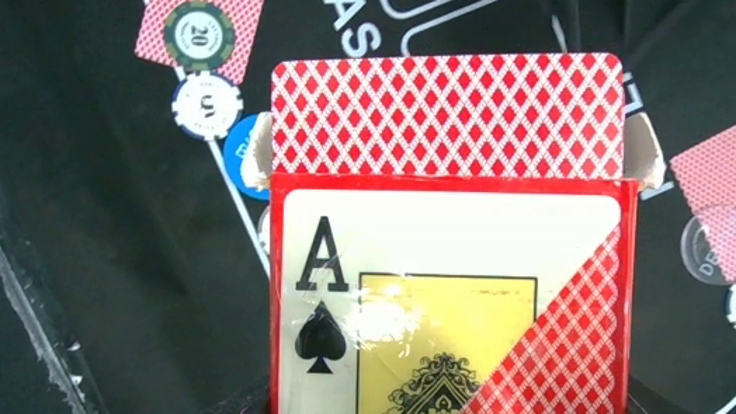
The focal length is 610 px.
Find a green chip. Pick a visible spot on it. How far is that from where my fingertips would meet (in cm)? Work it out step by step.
Where the fingertips would meet: pixel (448, 366), depth ~ 14.9 cm
Green chip: pixel (200, 30), depth ~ 35.0 cm
Forward = object depth - fingertip depth = 35.0 - 14.9 = 20.1 cm
Right of the fingertips ~ -14.6 cm
Down from the fingertips ~ -16.9 cm
Distance = sqrt(forward**2 + right**2 + down**2) = sqrt(20.1**2 + (-14.6)**2 + (-16.9)**2) = 30.0 cm
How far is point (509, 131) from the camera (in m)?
0.11
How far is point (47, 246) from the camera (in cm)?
35.3
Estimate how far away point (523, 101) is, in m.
0.11
